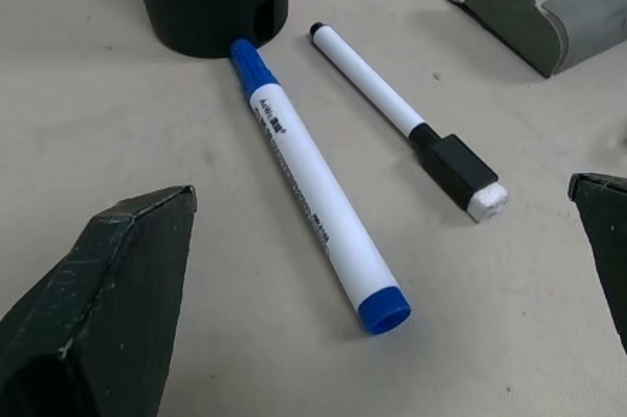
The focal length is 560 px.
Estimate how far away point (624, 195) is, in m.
0.087
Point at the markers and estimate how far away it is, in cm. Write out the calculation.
Pixel: (319, 206)
Opposite edges: (296, 195), (333, 174)
Apparent size = √((333 - 296)² + (195 - 174)²) = 43 px
Real size ≈ 1.2 cm
Distance = focal length × real size / apparent size = 560 × 1.2 / 43 = 15.6 cm
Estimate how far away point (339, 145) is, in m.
0.186
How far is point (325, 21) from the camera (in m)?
0.229
